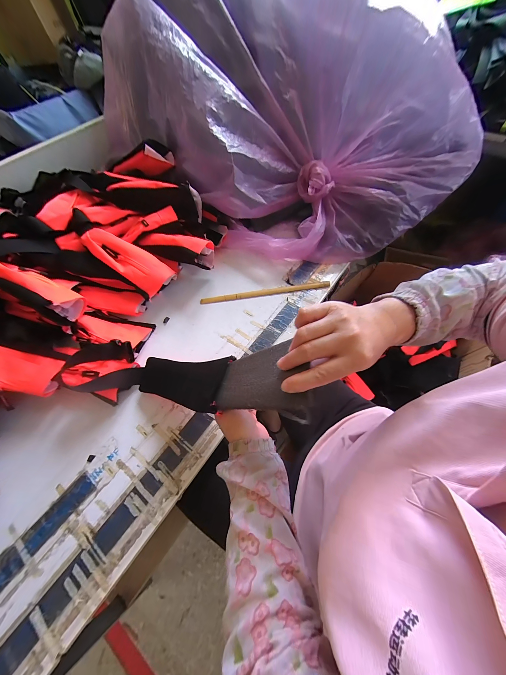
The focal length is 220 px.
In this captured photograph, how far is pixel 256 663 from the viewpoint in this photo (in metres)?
0.188

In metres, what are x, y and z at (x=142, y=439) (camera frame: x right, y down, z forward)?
(-0.217, 0.200, 0.433)

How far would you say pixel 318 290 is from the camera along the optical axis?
0.574 meters

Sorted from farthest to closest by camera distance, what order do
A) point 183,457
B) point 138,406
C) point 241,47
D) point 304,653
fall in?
point 241,47, point 138,406, point 183,457, point 304,653

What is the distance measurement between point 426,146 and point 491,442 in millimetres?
731

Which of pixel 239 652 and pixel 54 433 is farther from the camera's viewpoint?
pixel 54 433

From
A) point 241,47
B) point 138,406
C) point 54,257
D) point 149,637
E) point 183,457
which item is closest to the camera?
point 183,457

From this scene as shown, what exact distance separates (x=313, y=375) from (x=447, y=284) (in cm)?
21.9

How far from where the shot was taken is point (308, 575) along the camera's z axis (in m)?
0.249

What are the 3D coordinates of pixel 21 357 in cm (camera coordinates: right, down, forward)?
(-45.5, 4.0, 43.5)

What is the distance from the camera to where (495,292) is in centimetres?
26.5

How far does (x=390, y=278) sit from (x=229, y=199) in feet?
2.407

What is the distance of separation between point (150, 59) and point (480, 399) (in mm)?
947

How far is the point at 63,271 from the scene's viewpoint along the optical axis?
0.526m

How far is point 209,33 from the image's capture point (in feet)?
1.913

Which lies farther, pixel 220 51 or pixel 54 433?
pixel 220 51

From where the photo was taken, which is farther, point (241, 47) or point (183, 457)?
point (241, 47)

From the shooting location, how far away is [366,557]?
0.181 m

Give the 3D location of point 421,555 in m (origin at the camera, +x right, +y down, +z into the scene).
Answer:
(0.123, 0.159, 0.161)

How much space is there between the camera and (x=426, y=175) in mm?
555

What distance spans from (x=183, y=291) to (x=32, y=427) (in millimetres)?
431

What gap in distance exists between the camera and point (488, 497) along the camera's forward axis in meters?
0.154

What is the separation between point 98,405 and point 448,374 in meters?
1.025
